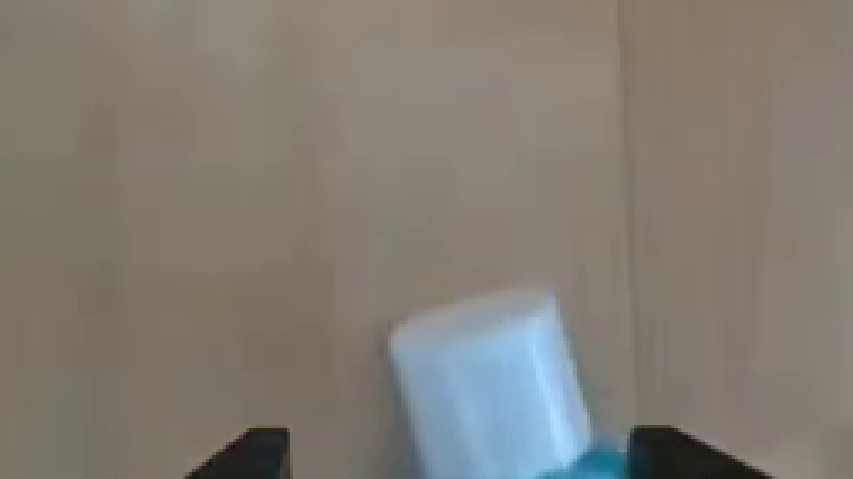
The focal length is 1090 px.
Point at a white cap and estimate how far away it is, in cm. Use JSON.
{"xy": [487, 376], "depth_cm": 14.0}
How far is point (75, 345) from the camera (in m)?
0.139
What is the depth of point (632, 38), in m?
0.159
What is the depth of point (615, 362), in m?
0.163
